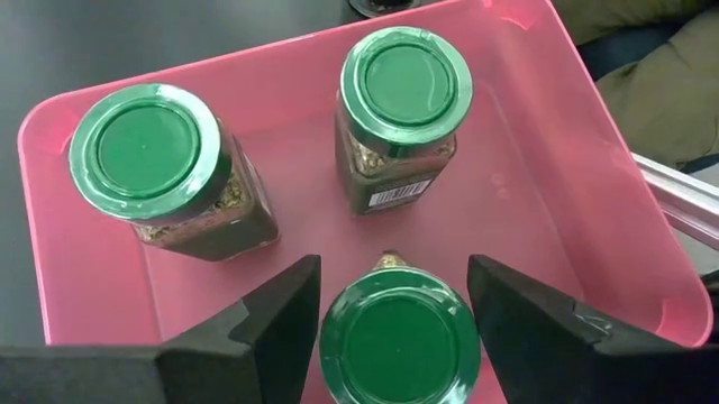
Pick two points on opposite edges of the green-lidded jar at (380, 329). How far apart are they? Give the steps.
Real span ~ 3.9 cm
Edges: (320, 329), (476, 329)
Apparent span = 476 - 320 = 156 px
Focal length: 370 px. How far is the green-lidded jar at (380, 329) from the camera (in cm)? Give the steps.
Depth = focal length * real span / apparent span = 370 * 3.9 / 156 = 9.2 cm
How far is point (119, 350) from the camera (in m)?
0.04
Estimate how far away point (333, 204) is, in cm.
22.4
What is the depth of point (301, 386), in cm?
8.7
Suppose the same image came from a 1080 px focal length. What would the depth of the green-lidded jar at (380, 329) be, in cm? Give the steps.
Depth = focal length * real span / apparent span = 1080 * 3.9 / 156 = 27.0 cm
